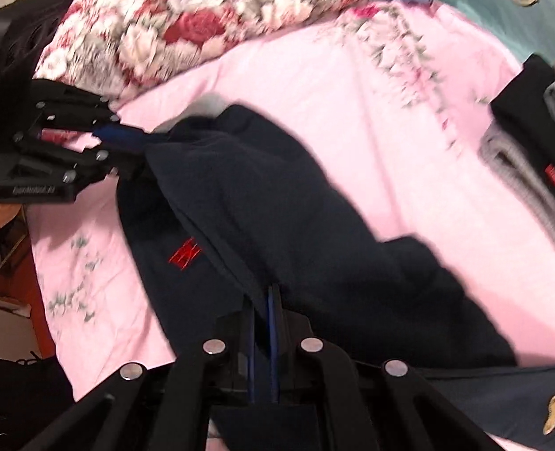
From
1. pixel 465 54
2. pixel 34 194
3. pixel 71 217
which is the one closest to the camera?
pixel 34 194

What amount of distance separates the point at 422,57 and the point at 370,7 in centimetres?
18.0

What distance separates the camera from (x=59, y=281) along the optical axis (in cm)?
20.2

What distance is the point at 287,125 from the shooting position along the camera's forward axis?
0.281m

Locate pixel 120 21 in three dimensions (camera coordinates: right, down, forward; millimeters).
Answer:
(-204, -272, 241)

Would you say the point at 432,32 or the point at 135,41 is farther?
the point at 432,32

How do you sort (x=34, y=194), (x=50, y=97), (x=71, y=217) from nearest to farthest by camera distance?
(x=34, y=194)
(x=50, y=97)
(x=71, y=217)

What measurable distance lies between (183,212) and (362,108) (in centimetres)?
23.9

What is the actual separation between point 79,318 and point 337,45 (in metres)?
0.461

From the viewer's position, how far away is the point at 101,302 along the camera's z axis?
0.194 metres

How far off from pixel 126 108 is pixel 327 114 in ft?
0.895

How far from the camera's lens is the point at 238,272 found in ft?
0.440

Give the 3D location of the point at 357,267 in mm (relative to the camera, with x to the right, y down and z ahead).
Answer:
(49, 25, 159)

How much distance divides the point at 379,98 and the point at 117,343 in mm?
366

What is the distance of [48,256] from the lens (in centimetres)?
21.3

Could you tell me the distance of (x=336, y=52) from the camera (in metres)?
0.327

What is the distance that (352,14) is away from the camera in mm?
361

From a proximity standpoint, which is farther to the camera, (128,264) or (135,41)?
(135,41)

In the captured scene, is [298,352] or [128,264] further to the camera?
[128,264]

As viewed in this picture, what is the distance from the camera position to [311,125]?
0.913 ft

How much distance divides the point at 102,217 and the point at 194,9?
0.970 ft

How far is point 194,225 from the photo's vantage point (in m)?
0.143

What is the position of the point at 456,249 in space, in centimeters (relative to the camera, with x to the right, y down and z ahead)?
(15.9, 2.1, 20.6)
